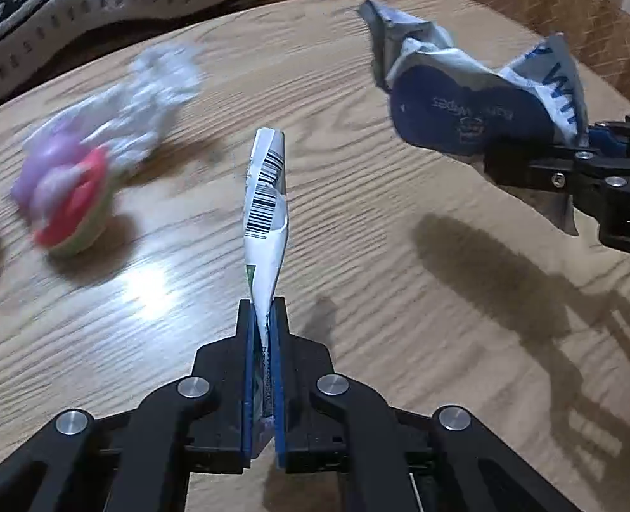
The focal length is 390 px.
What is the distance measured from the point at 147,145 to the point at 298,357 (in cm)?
16.3

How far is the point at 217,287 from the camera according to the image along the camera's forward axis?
0.588ft

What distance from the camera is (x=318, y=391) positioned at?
81mm

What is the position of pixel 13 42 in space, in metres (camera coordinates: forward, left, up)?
(0.413, 0.477, 0.338)

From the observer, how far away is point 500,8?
1.44 metres

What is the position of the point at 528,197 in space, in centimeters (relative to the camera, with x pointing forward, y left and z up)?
(15.7, -9.8, 2.3)

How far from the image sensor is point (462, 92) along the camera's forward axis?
131mm

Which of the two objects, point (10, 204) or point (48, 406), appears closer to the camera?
point (48, 406)

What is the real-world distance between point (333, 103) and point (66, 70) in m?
0.56

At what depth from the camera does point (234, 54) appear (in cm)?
29.2

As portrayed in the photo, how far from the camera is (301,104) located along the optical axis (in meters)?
0.26

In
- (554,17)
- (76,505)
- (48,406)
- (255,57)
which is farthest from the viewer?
(554,17)

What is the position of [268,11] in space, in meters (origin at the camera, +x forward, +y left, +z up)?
(0.348, 0.042, 0.256)

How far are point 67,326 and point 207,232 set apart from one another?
0.285 feet

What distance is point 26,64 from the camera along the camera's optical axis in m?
0.46

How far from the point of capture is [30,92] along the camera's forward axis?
0.25 meters

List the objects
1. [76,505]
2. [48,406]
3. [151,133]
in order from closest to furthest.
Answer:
1. [76,505]
2. [48,406]
3. [151,133]

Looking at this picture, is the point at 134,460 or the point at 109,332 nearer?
the point at 134,460

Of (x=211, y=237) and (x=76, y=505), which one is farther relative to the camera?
(x=211, y=237)

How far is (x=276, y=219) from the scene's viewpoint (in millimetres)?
132

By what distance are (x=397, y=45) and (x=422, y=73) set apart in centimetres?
1.7

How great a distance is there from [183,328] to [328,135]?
6.00 inches

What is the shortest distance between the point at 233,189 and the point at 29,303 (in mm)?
129
